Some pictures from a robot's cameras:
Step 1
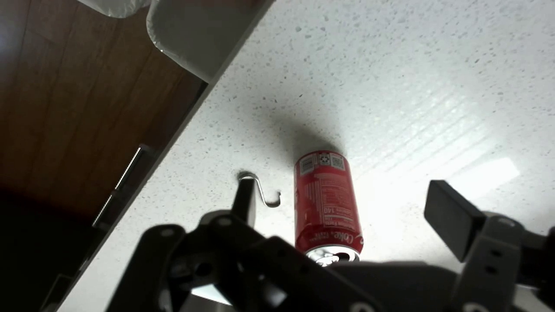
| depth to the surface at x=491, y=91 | 300 mm |
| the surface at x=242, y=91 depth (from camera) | 306 mm |
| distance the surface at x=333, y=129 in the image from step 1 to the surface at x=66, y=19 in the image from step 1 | 1322 mm |
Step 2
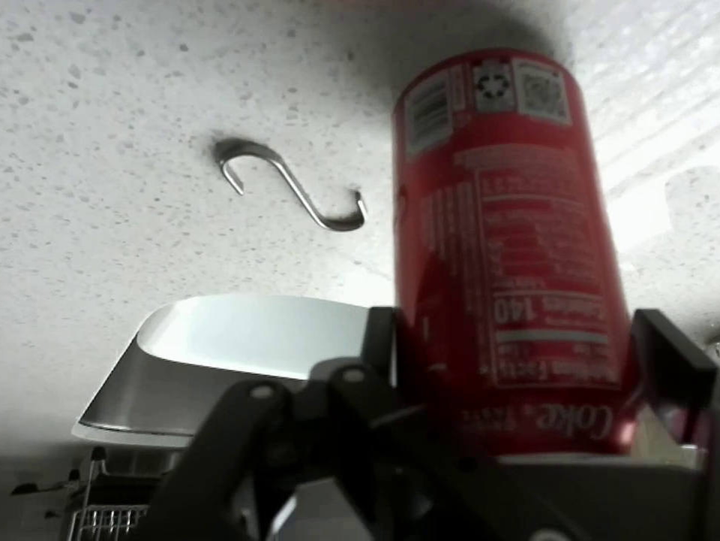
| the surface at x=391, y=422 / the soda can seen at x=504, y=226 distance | 63 mm |
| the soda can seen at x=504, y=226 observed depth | 136 mm |
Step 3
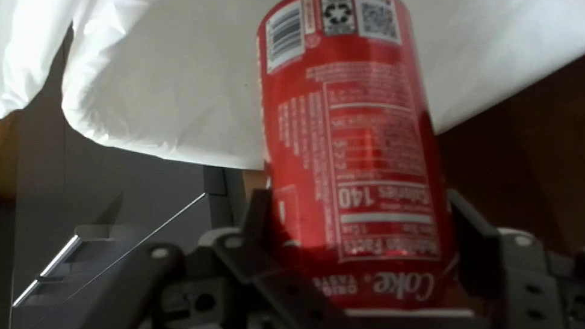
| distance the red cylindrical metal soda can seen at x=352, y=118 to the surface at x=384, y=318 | 67 mm |
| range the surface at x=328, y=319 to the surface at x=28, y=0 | 154 mm |
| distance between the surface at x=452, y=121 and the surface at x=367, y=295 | 258 mm |
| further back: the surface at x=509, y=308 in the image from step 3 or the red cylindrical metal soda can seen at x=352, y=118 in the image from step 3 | the red cylindrical metal soda can seen at x=352, y=118 in the image from step 3 |
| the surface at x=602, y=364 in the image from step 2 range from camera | 123 mm |
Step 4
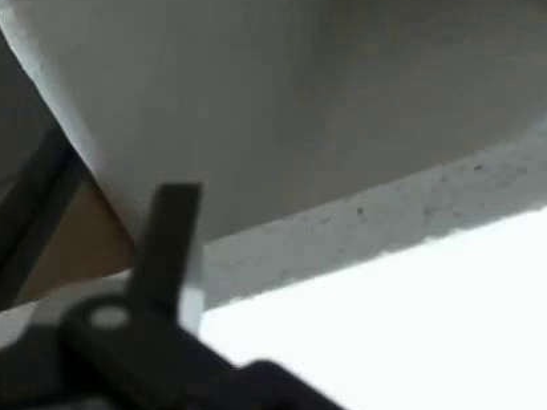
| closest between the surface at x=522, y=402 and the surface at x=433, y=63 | the surface at x=522, y=402 |
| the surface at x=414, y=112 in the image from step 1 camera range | 320 mm |
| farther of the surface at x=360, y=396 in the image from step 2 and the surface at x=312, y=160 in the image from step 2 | the surface at x=312, y=160 in the image from step 2 |
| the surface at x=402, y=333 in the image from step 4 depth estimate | 265 mm |
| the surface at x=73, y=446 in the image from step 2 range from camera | 998 mm |
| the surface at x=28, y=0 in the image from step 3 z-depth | 156 mm |
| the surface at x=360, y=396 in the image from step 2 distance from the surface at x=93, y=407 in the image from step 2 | 724 mm |
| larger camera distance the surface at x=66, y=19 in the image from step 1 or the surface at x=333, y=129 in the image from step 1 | the surface at x=66, y=19 in the image from step 1 |
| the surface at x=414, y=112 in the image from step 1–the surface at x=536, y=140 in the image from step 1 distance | 145 mm |
